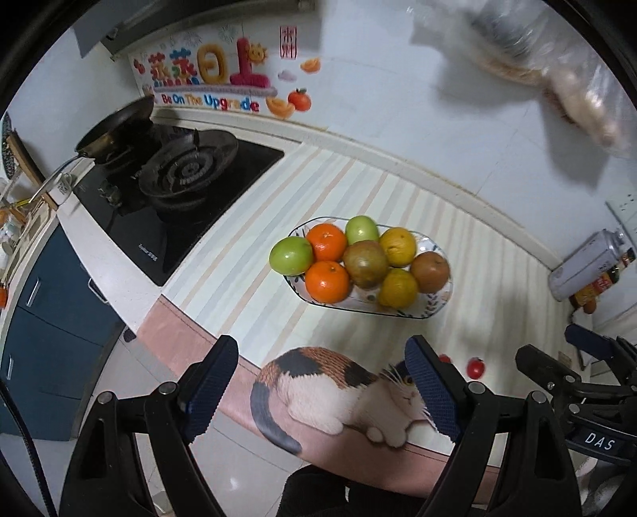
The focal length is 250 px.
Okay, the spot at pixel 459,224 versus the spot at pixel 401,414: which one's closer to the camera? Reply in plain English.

Looking at the spot at pixel 459,224 and the spot at pixel 401,414, the camera sits closer to the spot at pixel 401,414.

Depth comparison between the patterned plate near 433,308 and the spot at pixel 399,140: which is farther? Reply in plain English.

Of the patterned plate near 433,308 and the spot at pixel 399,140, the more distant from the viewpoint is the spot at pixel 399,140.

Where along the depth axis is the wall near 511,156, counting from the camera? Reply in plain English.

From the lens, the wall near 511,156 is about 0.320 m away.

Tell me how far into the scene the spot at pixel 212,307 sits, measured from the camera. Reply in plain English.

From the look of it, the spot at pixel 212,307 is 0.357 m from the camera.

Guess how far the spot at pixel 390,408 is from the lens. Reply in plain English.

The picture puts the spot at pixel 390,408 at a depth of 0.298 m.

